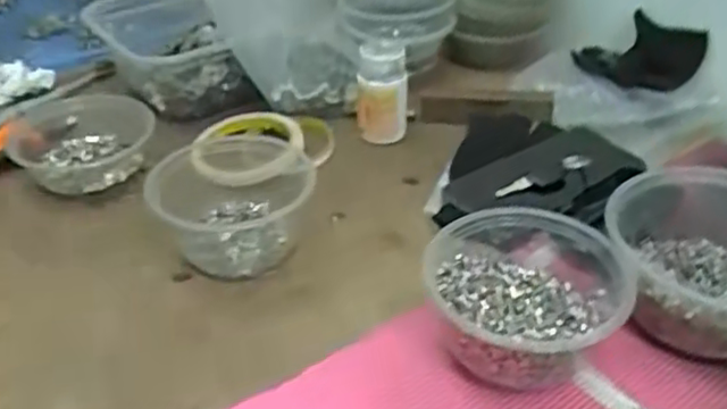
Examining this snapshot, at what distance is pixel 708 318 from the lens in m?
0.419

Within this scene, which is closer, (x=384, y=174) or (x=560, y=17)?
(x=384, y=174)

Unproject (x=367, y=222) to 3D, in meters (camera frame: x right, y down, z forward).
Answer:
(0.003, 0.014, 0.585)

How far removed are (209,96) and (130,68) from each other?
0.087 metres

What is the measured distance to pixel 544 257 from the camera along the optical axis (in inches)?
20.67

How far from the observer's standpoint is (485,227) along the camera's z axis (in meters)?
0.450

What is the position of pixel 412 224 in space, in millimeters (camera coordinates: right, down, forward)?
(38, 15, 570)

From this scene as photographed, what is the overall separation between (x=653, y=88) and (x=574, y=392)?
1.242ft

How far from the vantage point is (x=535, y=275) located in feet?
1.476

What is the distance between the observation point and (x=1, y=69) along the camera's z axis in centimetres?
71.5

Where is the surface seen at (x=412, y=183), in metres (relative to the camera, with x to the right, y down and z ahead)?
(0.041, -0.017, 0.612)

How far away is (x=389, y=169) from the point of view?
0.637 metres

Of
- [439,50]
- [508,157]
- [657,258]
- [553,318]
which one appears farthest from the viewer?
[439,50]

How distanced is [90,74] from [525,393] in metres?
0.533

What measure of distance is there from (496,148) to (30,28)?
1.757 ft

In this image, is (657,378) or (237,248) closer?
(657,378)

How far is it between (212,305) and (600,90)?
0.428 meters

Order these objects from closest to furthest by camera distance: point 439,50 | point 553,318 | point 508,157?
point 553,318 < point 508,157 < point 439,50

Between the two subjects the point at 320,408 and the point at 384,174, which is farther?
the point at 384,174

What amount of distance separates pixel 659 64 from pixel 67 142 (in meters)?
0.538

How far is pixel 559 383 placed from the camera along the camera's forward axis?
423 millimetres

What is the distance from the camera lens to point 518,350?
1.268ft

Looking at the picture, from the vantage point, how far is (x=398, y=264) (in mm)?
534
